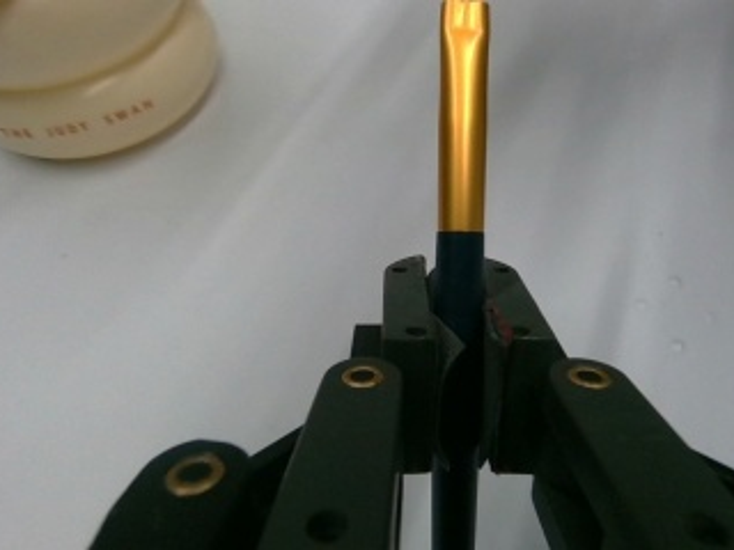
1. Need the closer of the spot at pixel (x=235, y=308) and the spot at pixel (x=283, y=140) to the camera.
The spot at pixel (x=235, y=308).
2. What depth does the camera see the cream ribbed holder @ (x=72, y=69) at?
168 millimeters.
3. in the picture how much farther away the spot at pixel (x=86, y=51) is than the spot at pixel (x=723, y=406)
35 millimeters.
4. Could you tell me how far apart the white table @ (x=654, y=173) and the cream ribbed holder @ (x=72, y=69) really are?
205 millimeters.
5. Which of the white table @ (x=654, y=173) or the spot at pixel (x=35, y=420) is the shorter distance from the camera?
The spot at pixel (x=35, y=420).
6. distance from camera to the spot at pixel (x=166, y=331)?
160 millimeters.
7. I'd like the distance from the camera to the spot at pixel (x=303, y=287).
164 millimeters.
